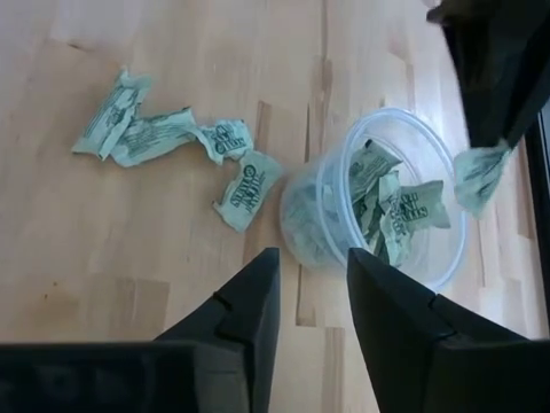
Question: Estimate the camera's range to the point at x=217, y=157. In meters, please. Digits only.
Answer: 0.224

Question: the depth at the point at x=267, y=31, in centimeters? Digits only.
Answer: 28.8

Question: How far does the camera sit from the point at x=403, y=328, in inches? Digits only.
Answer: 2.7

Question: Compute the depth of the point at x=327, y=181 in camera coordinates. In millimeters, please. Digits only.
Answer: 204

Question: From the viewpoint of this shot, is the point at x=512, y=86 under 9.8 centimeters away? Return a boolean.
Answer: false

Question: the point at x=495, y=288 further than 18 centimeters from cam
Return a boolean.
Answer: true

